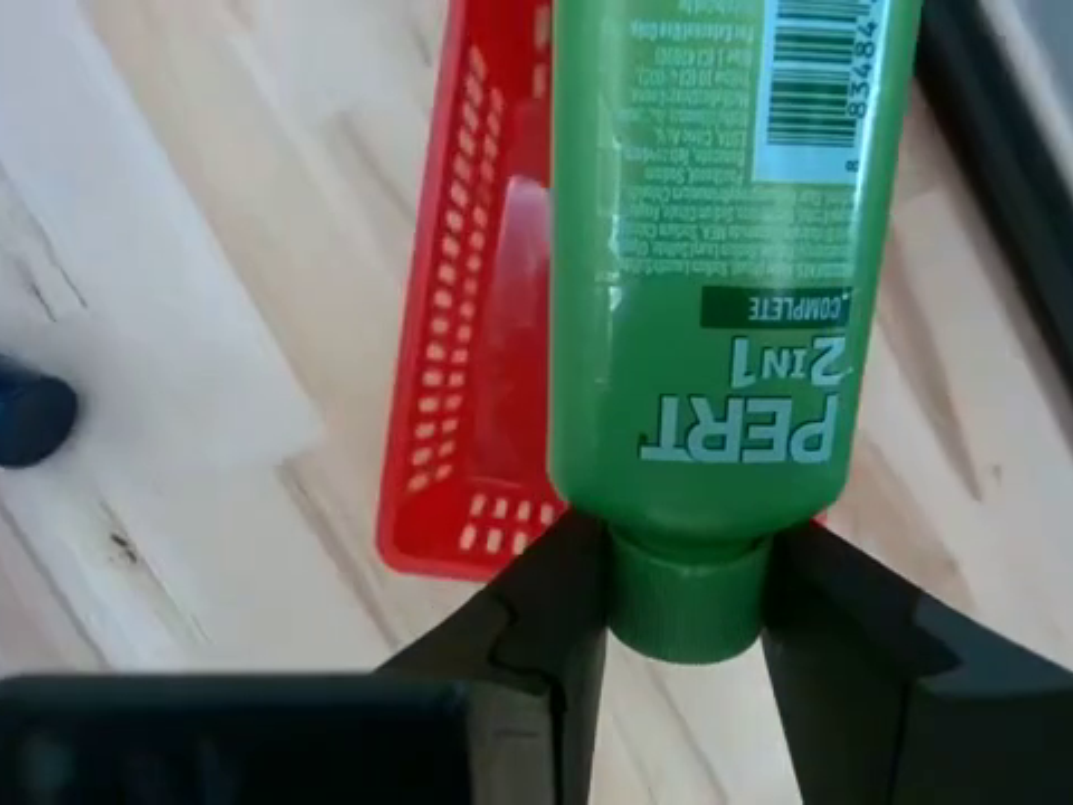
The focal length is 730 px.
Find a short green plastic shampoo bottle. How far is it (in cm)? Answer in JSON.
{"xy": [729, 99], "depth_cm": 7.4}
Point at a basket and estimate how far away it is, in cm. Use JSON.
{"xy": [470, 504], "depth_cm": 21.3}
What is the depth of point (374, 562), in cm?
23.2
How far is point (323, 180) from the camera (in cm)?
22.5
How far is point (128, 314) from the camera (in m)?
0.221
